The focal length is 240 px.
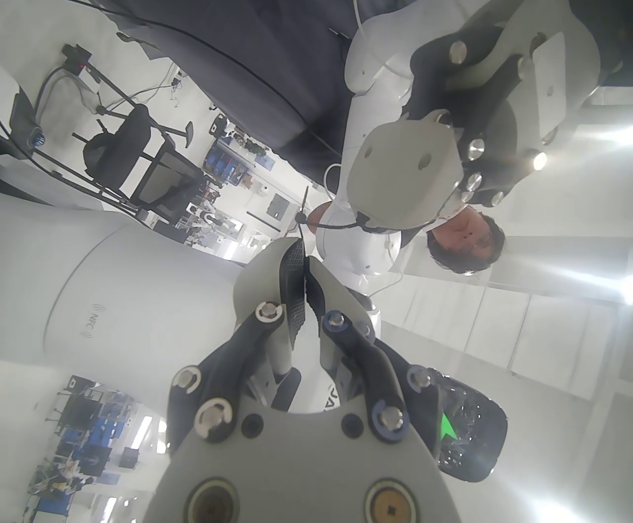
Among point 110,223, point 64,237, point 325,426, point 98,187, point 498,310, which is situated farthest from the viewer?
point 498,310

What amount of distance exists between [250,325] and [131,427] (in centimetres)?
480.9

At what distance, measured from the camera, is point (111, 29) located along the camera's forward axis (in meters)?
1.030

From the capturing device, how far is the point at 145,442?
340.2 centimetres

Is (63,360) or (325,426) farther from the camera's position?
(63,360)

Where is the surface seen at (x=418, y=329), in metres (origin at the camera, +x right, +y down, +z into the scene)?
(2.412, 1.478, 5.109)

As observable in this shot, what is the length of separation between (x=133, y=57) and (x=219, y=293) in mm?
1955

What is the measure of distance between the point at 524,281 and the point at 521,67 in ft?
20.519

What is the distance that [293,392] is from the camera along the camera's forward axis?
0.268 m

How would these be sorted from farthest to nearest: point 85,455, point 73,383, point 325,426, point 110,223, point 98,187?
point 73,383 → point 85,455 → point 98,187 → point 110,223 → point 325,426

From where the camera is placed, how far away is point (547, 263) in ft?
13.906

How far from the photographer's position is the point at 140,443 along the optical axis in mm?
3341

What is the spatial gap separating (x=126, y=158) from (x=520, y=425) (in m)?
6.424

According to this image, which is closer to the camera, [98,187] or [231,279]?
[231,279]

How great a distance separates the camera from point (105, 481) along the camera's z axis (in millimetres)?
2859

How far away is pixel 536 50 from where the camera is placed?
76mm

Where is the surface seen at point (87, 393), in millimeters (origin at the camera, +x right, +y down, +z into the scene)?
(-3105, 1855, 3094)

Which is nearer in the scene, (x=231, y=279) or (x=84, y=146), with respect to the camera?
(x=231, y=279)

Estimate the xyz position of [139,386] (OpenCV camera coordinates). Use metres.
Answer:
(-0.190, 0.140, 0.255)

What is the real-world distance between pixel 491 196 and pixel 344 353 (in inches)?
4.46

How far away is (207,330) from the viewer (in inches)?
10.36

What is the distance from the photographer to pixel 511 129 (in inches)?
3.59

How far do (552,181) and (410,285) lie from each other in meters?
3.299
